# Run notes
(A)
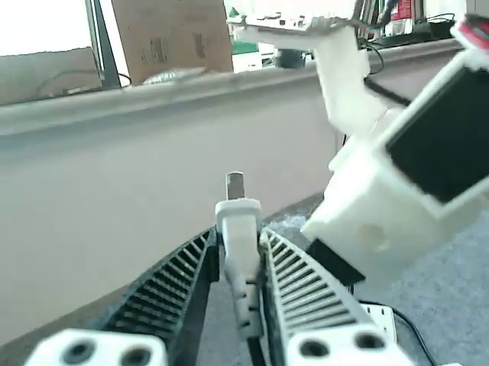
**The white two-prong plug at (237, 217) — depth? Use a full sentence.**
The range from the camera to the white two-prong plug at (237, 217) is 0.120 metres.

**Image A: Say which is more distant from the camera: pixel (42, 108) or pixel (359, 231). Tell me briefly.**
For pixel (42, 108) versus pixel (359, 231), the deeper object is pixel (42, 108).

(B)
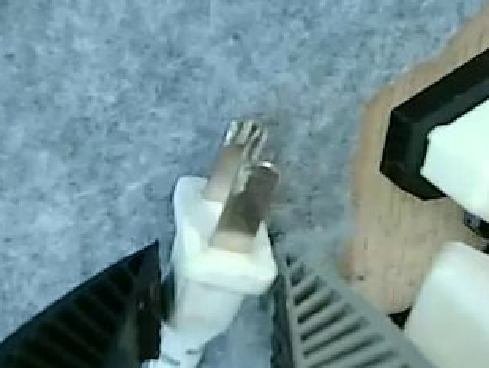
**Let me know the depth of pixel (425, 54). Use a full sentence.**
Relative to the camera, pixel (425, 54) sits at a depth of 0.125 metres.

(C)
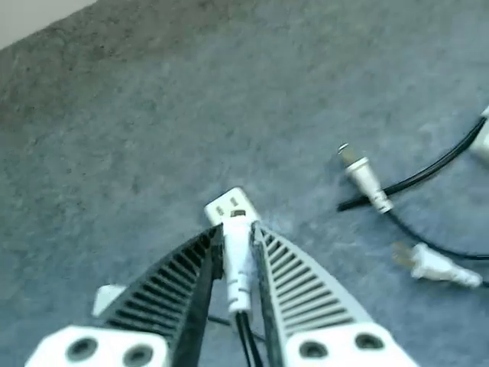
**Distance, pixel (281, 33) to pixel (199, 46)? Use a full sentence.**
A straight line from pixel (281, 33) to pixel (199, 46) would be 0.072 metres long.

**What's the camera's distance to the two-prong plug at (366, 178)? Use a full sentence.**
The distance from the camera to the two-prong plug at (366, 178) is 0.238 metres.

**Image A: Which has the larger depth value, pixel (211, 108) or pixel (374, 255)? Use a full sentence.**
Between pixel (211, 108) and pixel (374, 255), the greater distance from the camera belongs to pixel (211, 108).

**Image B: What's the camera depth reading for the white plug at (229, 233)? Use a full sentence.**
The white plug at (229, 233) lies at roughly 0.114 metres from the camera.

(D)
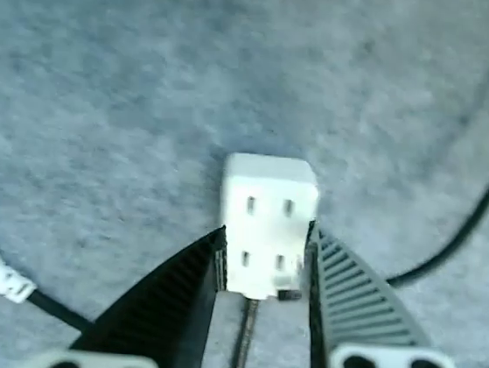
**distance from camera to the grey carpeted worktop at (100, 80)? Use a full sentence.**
The estimated depth of the grey carpeted worktop at (100, 80) from the camera is 0.132 metres.

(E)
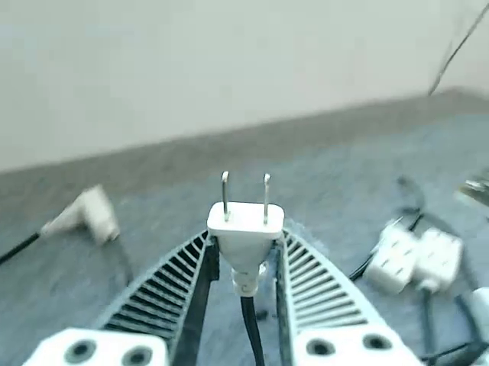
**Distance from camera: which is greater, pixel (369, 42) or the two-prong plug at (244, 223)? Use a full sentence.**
When pixel (369, 42) and the two-prong plug at (244, 223) are compared by camera distance, the farther is pixel (369, 42).

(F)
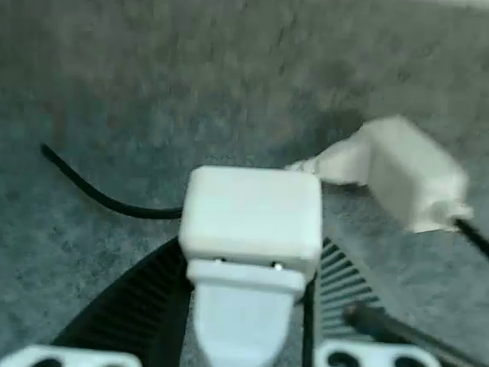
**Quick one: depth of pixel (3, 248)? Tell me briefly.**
Along the camera's viewing axis, pixel (3, 248) is 0.167 metres out.

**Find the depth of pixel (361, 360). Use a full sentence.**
From where the picture was taken, pixel (361, 360) is about 0.073 metres away.

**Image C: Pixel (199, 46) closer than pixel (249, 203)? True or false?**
false

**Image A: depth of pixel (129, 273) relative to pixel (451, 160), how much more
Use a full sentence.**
Pixel (129, 273) sits deeper in the scene than pixel (451, 160), by 0.344 metres.

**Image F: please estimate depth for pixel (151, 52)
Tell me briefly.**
The picture puts pixel (151, 52) at a depth of 0.200 metres.

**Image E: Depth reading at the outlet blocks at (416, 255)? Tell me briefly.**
The depth of the outlet blocks at (416, 255) is 0.289 metres.

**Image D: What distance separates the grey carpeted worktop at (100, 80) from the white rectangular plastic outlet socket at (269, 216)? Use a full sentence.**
The direct distance between the grey carpeted worktop at (100, 80) and the white rectangular plastic outlet socket at (269, 216) works out to 0.072 metres.

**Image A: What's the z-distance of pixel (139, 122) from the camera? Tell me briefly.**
Pixel (139, 122) is at a depth of 0.433 metres.

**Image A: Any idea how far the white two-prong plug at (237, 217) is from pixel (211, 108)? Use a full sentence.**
In the real scene, the white two-prong plug at (237, 217) and pixel (211, 108) are separated by 0.393 metres, point to point.

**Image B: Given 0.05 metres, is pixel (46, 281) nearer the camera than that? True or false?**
false

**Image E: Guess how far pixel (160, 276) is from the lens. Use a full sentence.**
As far as I can tell, pixel (160, 276) is 0.101 metres from the camera.

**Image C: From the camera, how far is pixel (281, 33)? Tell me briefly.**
The z-distance from the camera to pixel (281, 33) is 0.294 metres.

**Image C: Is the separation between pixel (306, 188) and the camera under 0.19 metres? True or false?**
false

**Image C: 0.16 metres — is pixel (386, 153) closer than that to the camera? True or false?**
false

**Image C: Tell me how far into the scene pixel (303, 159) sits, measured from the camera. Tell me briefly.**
Pixel (303, 159) is at a depth of 0.264 metres.

